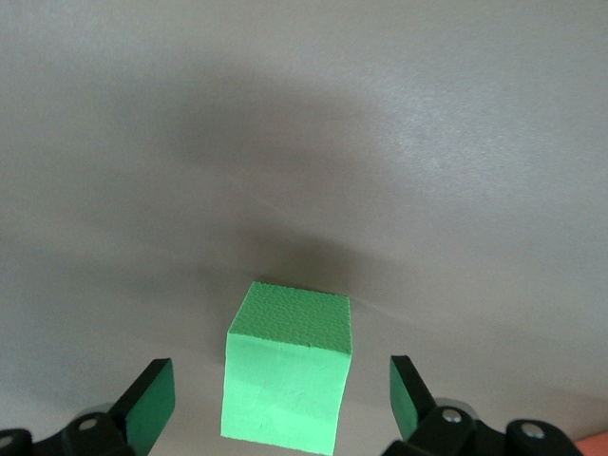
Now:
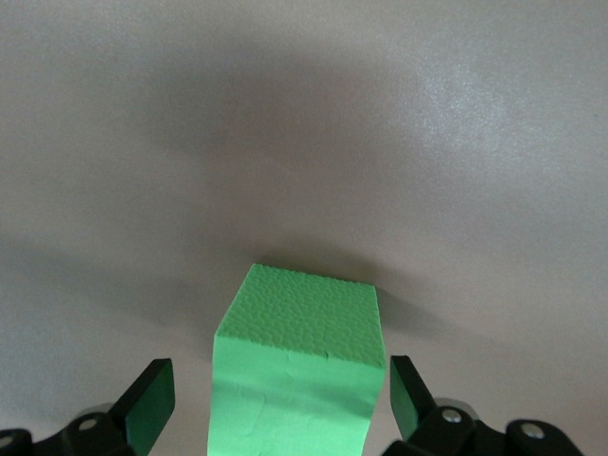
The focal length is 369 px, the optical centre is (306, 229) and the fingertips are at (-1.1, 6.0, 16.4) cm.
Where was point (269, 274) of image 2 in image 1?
[266, 289]
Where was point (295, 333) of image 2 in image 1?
[286, 331]
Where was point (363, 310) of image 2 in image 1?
[338, 314]
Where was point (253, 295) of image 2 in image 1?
[254, 305]
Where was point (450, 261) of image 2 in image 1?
[418, 267]
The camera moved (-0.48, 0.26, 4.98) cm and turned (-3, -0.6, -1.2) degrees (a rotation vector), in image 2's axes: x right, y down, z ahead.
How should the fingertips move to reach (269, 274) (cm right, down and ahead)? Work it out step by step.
Match in image 1: (266, 289)
Lens distortion: small
Without the rotation = (266, 289) rotated by (3, 0.6, 1.2) degrees = (269, 268)
Shift in y = 268 − 274 = -6 px, too small to triangulate
Depth ≈ 16.8 cm
Right of the camera = (x − centre x) × depth ÷ focal length = (269 − 306) × 16.8 ÷ 369 = -1.7 cm
Down from the camera = (y − centre y) × depth ÷ focal length = (274 − 229) × 16.8 ÷ 369 = 2.0 cm
From the fingertips = (right, down, depth) − fingertips = (-1.7, 2.0, 16.8) − (-1.1, 6.0, 16.4) = (-0.6, -4.0, 0.4) cm
Would closing now pinch that exact spot? no
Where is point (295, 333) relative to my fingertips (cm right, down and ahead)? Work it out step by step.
Match in image 1: (286, 331)
Lens distortion: small
Without the rotation = (286, 331) rotated by (3, 0.6, 1.2) degrees = (288, 310)
Shift in y = 310 − 333 = -23 px
Pixels from centre = 310 − 229 = 81 px
Depth = (focal length × move down − pixels from centre × move ahead) ÷ shift = (369 × 0.26 − 81 × 4.98) ÷ (-23) = (95.94 − 403.38) ÷ (-23) = -307.44 ÷ (-23) = 13.4 cm
Right of the camera = (x − centre x) × depth ÷ focal length = (295 − 306) × 13.4 ÷ 369 = -0.4 cm
Down from the camera = (y − centre y) × depth ÷ focal length = (333 − 229) × 13.4 ÷ 369 = 3.8 cm
From the fingertips = (right, down, depth) − fingertips = (-0.4, 3.8, 13.4) − (-1.1, 6.0, 16.4) = (0.7, -2.2, -3.0) cm
Would closing now pinch that exact spot? no
